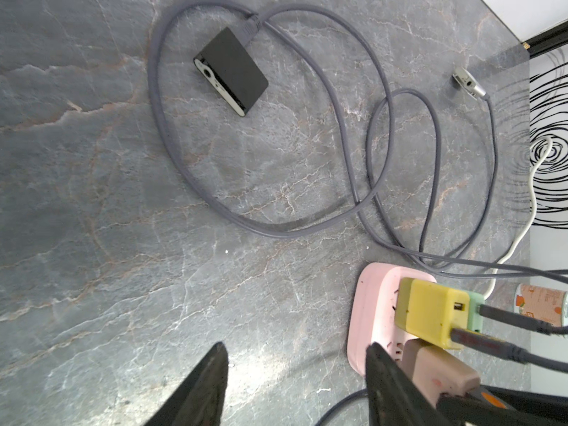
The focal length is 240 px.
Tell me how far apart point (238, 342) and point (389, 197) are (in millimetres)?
192

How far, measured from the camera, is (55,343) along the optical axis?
0.403 feet

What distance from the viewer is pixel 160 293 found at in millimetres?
144

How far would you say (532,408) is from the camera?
0.131 metres

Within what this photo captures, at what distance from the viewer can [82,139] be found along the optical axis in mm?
129

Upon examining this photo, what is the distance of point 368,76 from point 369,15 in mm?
57

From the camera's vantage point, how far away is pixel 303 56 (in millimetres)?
191

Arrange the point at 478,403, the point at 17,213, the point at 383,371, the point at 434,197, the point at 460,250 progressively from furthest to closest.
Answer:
1. the point at 460,250
2. the point at 434,197
3. the point at 478,403
4. the point at 17,213
5. the point at 383,371

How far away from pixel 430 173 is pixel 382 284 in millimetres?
162

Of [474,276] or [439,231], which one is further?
[474,276]

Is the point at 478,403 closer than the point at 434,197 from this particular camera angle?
Yes

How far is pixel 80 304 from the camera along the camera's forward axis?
0.418 feet

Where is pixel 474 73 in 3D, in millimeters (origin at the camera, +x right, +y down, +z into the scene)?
(286, -196, 343)

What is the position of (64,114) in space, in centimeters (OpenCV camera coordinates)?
(-10.9, -4.6, 12.6)

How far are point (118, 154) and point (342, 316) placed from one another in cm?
20.0

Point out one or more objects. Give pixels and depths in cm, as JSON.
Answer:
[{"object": "black box", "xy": [230, 81], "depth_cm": 15.3}, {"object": "strip", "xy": [369, 313], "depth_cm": 19.9}]

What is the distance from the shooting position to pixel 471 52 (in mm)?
339

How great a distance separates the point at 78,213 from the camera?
0.128 meters
